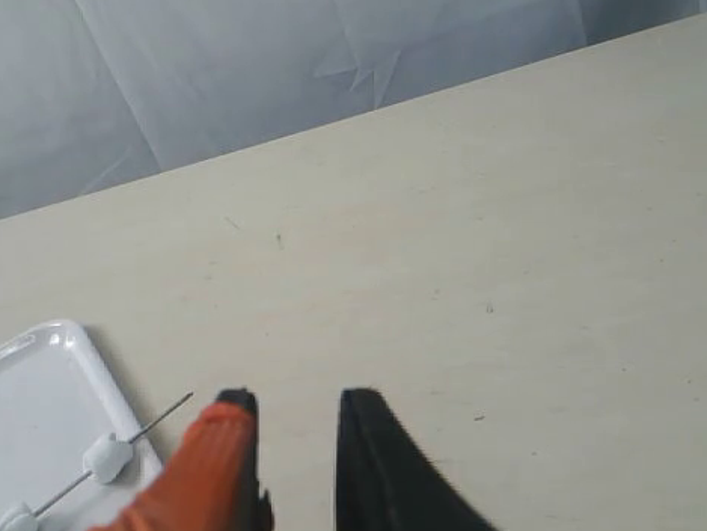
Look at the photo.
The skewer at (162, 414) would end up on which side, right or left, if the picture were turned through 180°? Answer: Right
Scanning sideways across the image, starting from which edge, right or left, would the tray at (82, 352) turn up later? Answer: Right
